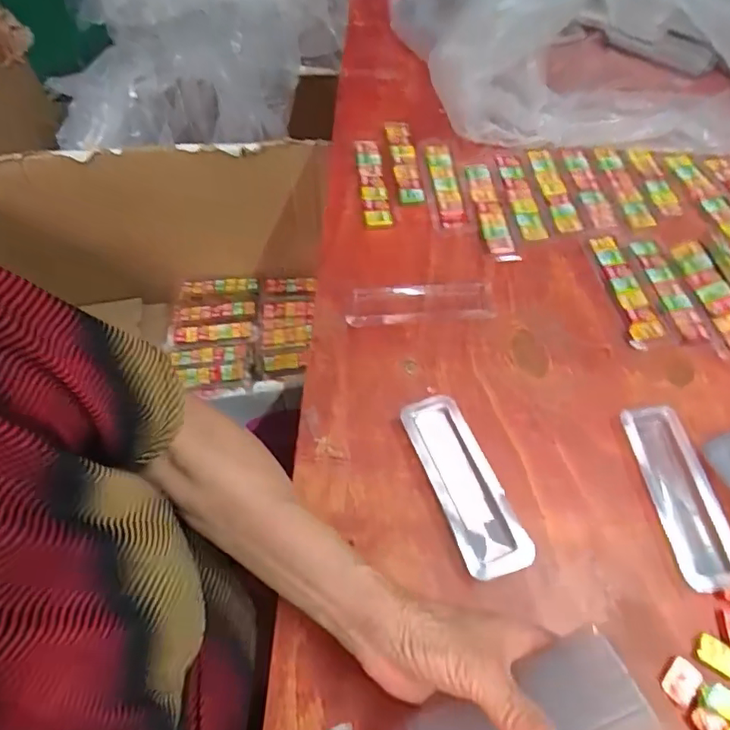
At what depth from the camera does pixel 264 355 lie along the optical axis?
869 mm

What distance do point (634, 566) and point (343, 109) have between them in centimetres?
63.3

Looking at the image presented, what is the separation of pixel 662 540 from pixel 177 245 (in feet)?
2.445

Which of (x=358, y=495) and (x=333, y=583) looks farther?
(x=358, y=495)

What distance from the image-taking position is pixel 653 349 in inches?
19.25

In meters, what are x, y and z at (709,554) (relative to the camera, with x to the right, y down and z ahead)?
(0.248, 0.136, 0.395)

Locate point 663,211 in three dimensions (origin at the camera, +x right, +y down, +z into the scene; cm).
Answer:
(30.5, -15.7, 56.5)

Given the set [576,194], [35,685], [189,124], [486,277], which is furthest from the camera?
[189,124]

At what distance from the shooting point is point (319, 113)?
1.043 metres

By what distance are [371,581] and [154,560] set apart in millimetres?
117

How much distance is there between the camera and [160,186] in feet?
2.500

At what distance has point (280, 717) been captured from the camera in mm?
350

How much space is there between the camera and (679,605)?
381 millimetres

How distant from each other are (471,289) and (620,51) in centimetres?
46.3

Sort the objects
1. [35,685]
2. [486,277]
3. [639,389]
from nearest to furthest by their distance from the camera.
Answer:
[35,685] < [639,389] < [486,277]

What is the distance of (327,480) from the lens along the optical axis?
434 millimetres

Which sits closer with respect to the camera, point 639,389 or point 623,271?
point 639,389

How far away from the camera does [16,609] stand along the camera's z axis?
0.718 ft

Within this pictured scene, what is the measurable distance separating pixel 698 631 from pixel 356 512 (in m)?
0.247

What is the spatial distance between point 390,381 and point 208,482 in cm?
18.3

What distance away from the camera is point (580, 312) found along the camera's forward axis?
1.679 ft

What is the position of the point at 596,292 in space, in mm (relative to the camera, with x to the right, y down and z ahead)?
(218, -68, 521)

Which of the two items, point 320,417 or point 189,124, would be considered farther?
point 189,124
